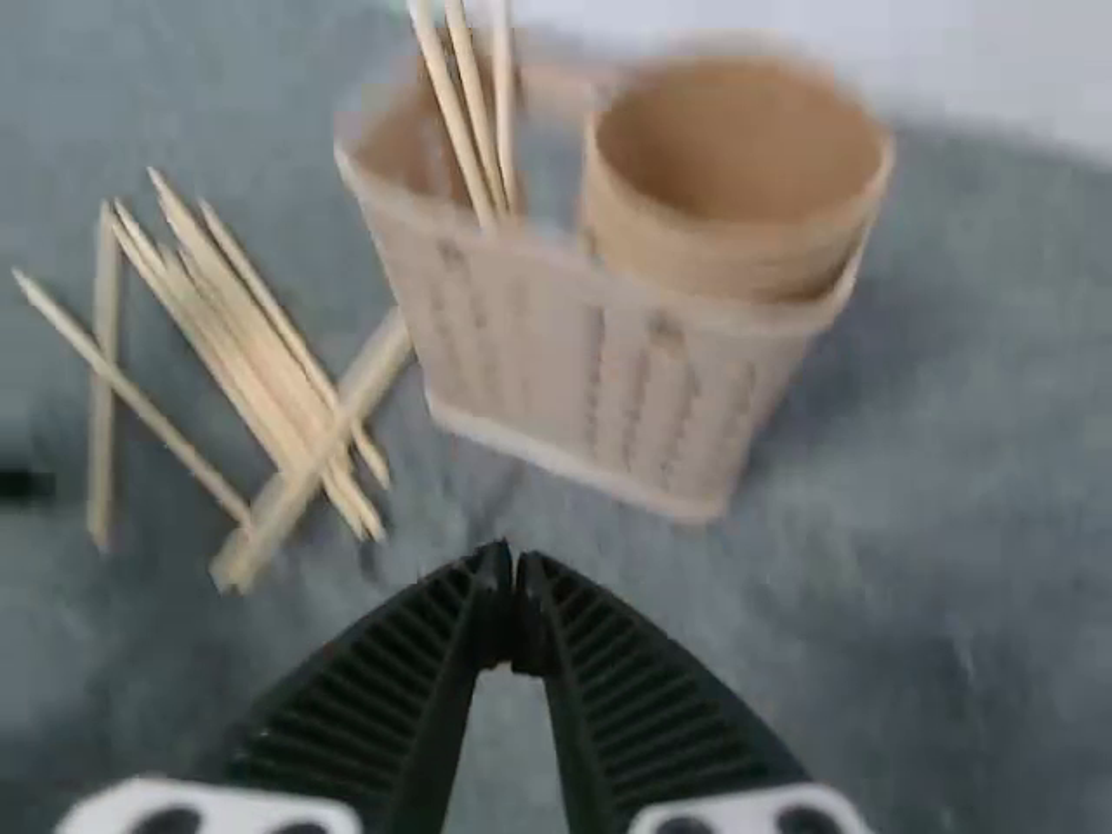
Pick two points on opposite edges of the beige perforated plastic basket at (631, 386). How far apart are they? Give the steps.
Physical size ~ 13.4 cm
Edges: (372, 232), (786, 382)
Size in pixels = sqrt((786 - 372)**2 + (382 - 232)**2) = 440 px
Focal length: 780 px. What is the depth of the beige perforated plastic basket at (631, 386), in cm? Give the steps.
Distance = focal length * physical size / size in pixels = 780 * 13.4 / 440 = 23.8 cm
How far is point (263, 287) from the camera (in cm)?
38.9
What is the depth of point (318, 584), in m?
0.321
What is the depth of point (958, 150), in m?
0.432
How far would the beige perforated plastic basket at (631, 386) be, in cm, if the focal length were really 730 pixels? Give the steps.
Distance = focal length * physical size / size in pixels = 730 * 13.4 / 440 = 22.2 cm
